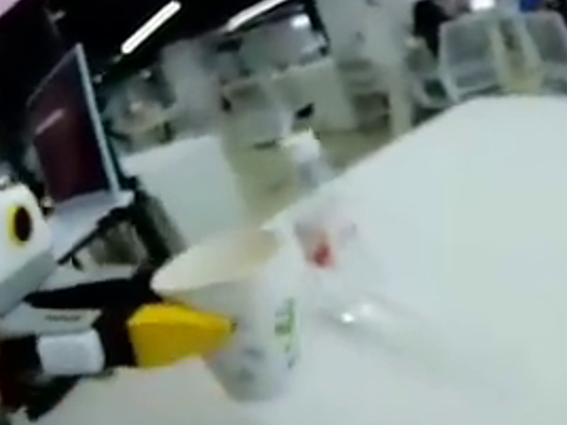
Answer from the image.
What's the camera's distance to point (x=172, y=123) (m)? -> 5.031 meters
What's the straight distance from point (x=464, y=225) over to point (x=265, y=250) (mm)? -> 346 millimeters
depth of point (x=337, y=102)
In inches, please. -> 157.7 inches
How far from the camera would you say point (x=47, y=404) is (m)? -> 0.470 meters
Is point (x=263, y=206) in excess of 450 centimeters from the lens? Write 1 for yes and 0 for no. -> 0
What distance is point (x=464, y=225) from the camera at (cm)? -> 50.1 centimeters
